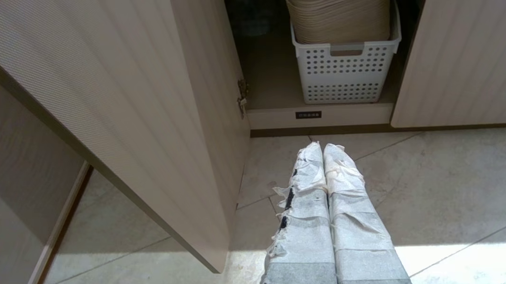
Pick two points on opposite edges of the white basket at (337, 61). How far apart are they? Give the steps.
Physical size ≈ 24.5 cm
Endpoints: (299, 69), (397, 49)
Size in the image = √((397 - 299)² + (69 - 49)²) = 100 px
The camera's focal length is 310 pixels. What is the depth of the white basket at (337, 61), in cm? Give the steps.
Distance from the camera = focal length × physical size / size in the image = 310 × 24.5 / 100 = 76.0 cm
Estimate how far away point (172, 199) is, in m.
0.456
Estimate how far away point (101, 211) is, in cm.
83.8
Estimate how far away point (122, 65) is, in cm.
34.2
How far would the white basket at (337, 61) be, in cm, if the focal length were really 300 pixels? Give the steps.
Distance from the camera = focal length × physical size / size in the image = 300 × 24.5 / 100 = 73.5 cm
